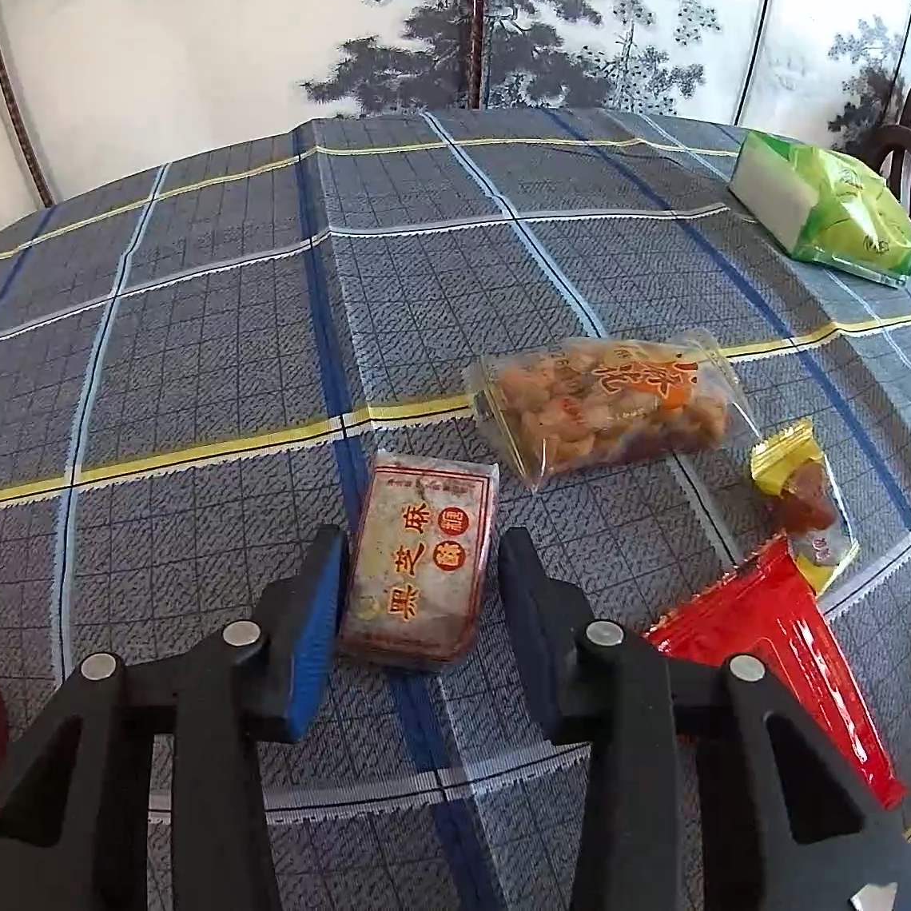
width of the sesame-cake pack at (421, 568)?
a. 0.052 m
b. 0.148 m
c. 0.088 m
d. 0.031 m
d. 0.031 m
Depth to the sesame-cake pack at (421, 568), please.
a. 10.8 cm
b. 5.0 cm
a. 10.8 cm
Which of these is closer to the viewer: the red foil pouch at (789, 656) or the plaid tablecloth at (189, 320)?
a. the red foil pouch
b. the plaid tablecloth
a. the red foil pouch
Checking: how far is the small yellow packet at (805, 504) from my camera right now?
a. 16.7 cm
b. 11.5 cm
b. 11.5 cm
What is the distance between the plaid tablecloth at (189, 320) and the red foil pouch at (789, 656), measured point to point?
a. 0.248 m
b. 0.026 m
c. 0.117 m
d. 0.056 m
a. 0.248 m
